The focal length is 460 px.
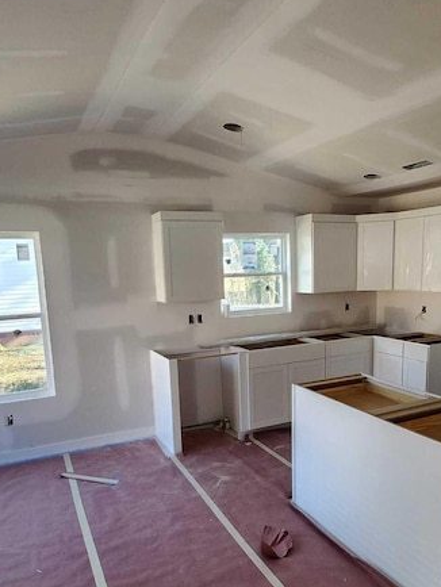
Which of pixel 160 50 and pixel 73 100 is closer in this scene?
pixel 160 50

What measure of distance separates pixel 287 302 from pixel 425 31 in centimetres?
354

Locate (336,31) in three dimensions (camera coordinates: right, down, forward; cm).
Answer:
(63, -137, 263)

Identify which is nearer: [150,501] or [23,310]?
[150,501]

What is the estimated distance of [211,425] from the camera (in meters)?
5.20

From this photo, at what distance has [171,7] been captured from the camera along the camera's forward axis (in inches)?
95.8

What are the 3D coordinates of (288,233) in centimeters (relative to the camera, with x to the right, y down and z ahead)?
(84, -68, 567)

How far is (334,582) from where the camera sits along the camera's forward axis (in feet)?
8.14

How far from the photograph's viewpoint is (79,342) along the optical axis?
467 cm

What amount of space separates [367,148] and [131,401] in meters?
3.40

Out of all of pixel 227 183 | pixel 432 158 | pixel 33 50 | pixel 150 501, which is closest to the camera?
pixel 33 50

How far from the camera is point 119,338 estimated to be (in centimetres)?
484

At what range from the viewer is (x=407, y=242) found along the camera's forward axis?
5.27 m

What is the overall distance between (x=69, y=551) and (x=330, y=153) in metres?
4.00

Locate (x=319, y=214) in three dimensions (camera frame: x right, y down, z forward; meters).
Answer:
(1.21, -0.91, 5.67)

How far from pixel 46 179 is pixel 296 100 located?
2.42 m

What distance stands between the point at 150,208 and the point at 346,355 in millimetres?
2714

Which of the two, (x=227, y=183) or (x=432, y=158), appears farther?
(x=227, y=183)

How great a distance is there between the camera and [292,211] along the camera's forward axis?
567 centimetres

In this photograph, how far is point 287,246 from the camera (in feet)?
18.7

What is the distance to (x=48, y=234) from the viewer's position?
4.54 m

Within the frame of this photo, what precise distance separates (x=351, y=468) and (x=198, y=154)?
145 inches

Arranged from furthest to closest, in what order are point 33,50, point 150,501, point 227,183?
1. point 227,183
2. point 150,501
3. point 33,50
